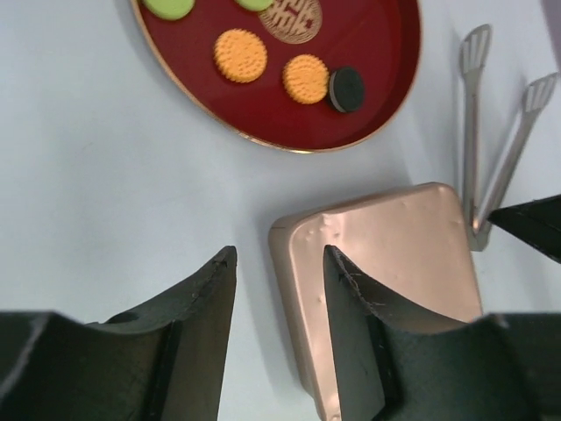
Which side edge of the image is the red plate at <371, 35> close to, left or right? Answer: right
Is the gripper's horizontal pixel coordinate smaller or larger than the black cookie's, when x is measured from the right edge of the camera image? Answer: larger
Suppose you trimmed away the left half of the picture. Would most of the red plate at <371, 35> remain? Answer: yes
